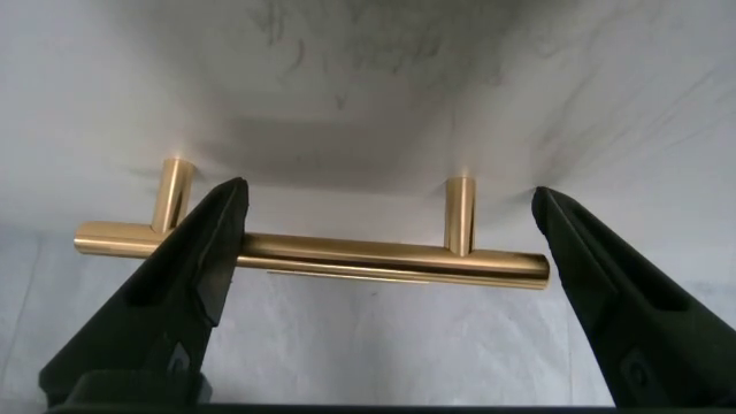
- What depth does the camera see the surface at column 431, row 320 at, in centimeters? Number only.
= 50.9
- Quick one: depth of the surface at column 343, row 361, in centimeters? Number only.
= 49.8
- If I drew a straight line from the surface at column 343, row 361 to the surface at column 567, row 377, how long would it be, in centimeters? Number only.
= 29.7
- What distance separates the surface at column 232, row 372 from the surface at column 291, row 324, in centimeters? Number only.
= 9.7
